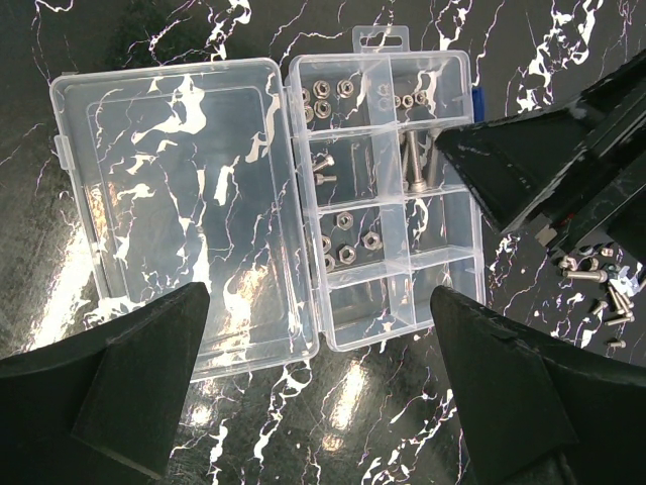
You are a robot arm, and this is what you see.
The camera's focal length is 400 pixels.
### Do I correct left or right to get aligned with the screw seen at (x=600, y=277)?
Pretty sure it's right.

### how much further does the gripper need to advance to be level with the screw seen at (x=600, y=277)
0.151 metres along the approach axis.

